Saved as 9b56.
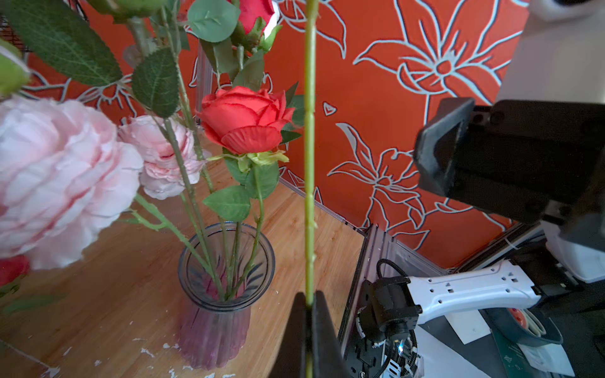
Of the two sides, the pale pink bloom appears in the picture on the left.
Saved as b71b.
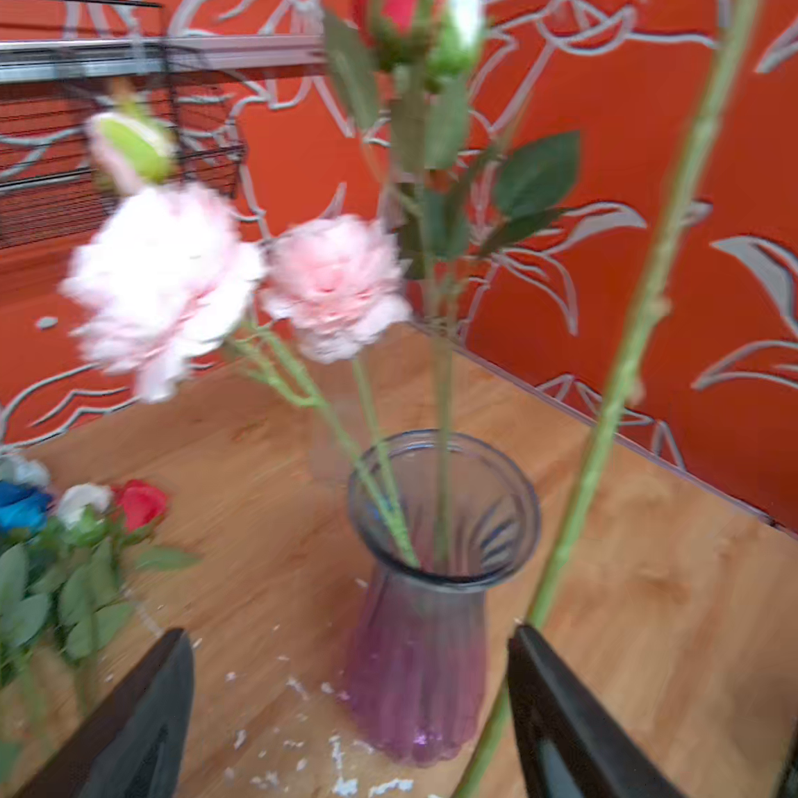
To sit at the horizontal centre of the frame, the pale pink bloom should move right.
